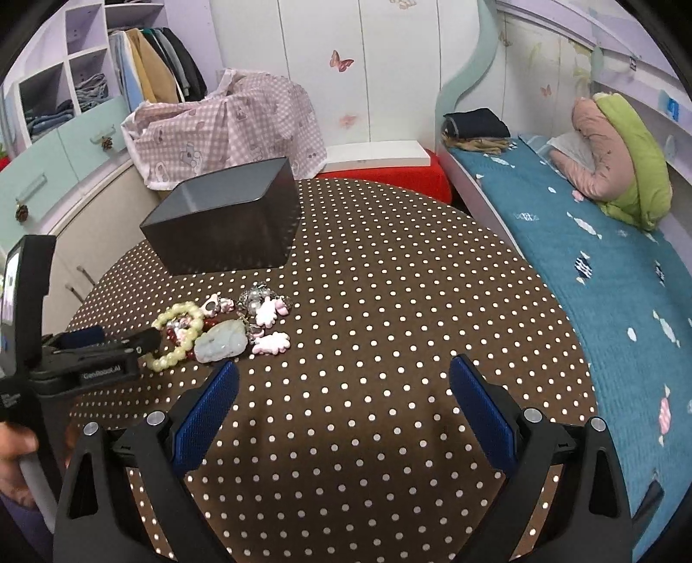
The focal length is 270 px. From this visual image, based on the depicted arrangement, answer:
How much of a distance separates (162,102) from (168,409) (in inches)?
44.23

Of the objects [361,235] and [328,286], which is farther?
[361,235]

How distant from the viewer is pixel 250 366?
16.9 centimetres

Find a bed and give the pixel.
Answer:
(606,243)

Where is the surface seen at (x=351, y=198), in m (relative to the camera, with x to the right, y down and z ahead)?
(0.012, -0.106, 0.298)

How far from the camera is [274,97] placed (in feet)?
2.804

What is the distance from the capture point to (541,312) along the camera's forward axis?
0.163 meters

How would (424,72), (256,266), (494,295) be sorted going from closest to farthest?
(494,295)
(256,266)
(424,72)

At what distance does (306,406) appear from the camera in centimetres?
14.7

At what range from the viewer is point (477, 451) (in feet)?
0.370

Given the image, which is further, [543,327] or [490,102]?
[490,102]

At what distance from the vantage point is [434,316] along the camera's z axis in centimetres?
17.8

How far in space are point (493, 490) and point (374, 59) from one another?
5.170 feet

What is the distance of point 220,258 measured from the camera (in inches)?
9.00

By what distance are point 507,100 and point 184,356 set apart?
5.889 ft

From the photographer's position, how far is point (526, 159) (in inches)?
39.64

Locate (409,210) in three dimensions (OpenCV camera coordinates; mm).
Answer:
(72, -82, 267)

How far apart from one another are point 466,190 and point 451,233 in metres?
0.967
